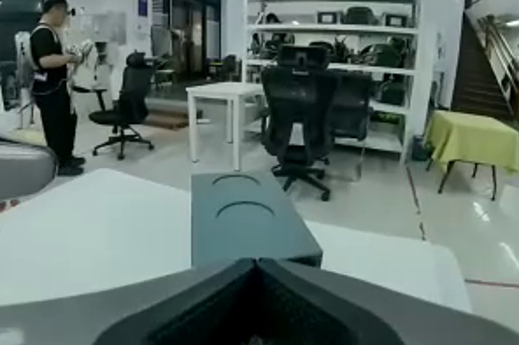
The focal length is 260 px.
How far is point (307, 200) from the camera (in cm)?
207.4
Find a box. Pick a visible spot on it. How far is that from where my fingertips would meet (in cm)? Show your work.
Where the fingertips would meet: pixel (243, 259), depth ≈ 10.7 cm
Box: pixel (249, 218), depth ≈ 36.2 cm
Forward = object depth − fingertip depth = 36.2 − 10.7 = 25.5 cm
Right of the fingertips ≈ -0.7 cm
Down from the fingertips ≈ 6.4 cm
Distance = √(forward² + right² + down²) = √(25.5² + (-0.7)² + 6.4²) = 26.3 cm
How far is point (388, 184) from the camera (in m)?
2.330
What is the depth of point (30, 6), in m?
3.429
